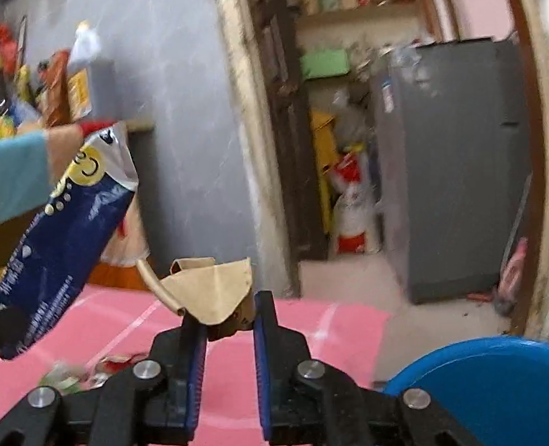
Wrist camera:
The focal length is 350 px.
- What's the z-distance of the surface at (272,242) from the camera in cm? Digits only.
= 78
- Which is closer to where the photo was taken from, the surface at (266,13) or the surface at (325,234)?
= surface at (266,13)
- Can you tell how far the surface at (308,386) is from the camera in cm? Digits only.
= 7
- In terms of distance from the camera, does the surface at (285,426) exceed the surface at (375,31)?
= Nope.
- depth of the surface at (387,250)
(Unit: cm) Digits only.
= 149
- How far does the surface at (266,13) sit from the surface at (308,386) in cm? Digits only.
= 161
